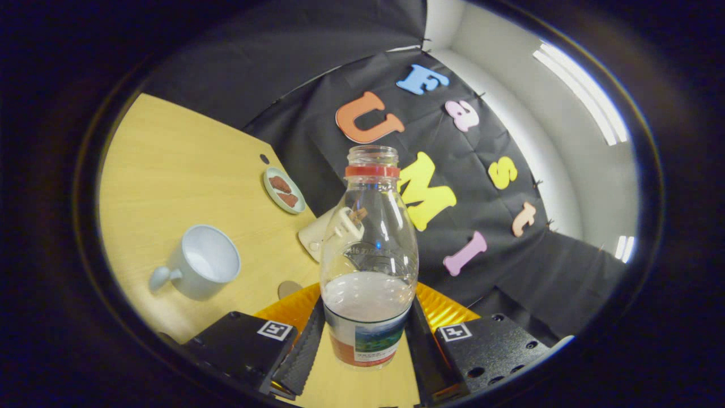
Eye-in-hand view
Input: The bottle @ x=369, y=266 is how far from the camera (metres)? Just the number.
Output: 0.092
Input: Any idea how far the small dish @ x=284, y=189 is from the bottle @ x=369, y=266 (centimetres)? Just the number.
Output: 62.1
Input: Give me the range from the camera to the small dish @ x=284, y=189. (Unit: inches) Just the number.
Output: 24.4
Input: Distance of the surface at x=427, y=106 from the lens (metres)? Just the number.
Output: 0.853
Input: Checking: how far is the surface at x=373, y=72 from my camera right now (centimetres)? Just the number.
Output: 79.2
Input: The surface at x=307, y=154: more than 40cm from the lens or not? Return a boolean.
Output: true
